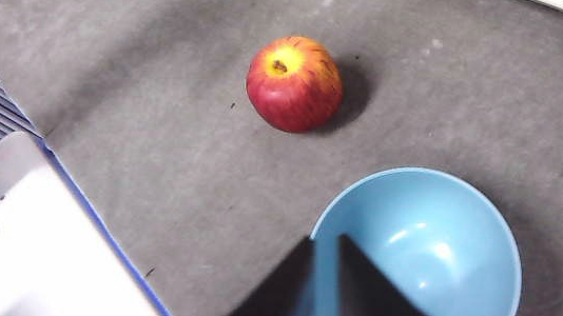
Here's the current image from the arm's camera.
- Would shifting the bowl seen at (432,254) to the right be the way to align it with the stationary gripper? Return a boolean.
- False
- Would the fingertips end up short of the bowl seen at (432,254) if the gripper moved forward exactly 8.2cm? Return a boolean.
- True
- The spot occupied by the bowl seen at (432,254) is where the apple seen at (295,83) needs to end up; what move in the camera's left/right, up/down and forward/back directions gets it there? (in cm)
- 9.3cm to the right, then 11.8cm down, then 3.4cm back
